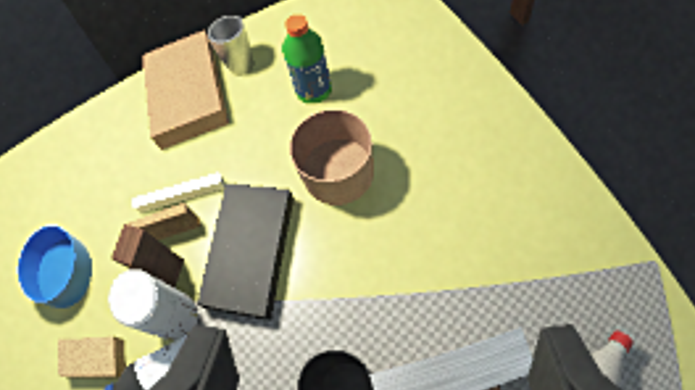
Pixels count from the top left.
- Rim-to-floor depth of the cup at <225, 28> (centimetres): 8.7
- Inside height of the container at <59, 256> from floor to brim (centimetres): 4.7
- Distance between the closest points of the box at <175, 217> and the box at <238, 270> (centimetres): 3.5
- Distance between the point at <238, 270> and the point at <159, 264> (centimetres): 10.2
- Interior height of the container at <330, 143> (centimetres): 7.2
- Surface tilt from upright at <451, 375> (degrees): 90
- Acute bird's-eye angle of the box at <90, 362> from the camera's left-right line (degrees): 9
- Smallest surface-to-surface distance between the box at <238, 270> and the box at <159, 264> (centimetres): 4.8
